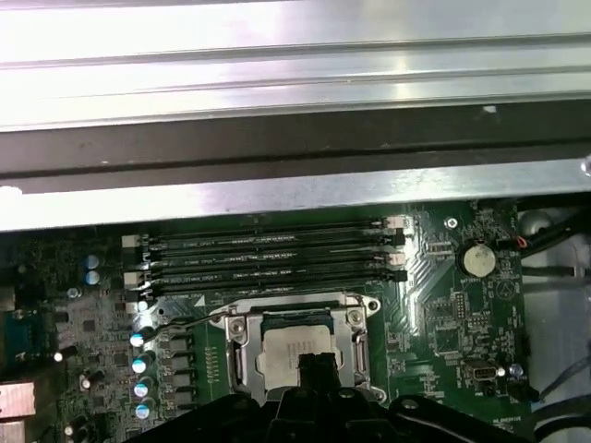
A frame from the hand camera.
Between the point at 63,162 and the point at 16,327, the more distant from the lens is the point at 16,327.
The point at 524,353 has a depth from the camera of 0.223 meters.
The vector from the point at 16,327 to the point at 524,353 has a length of 0.301 meters.
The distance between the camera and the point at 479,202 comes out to 0.228 meters.
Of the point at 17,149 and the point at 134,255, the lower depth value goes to the point at 17,149.
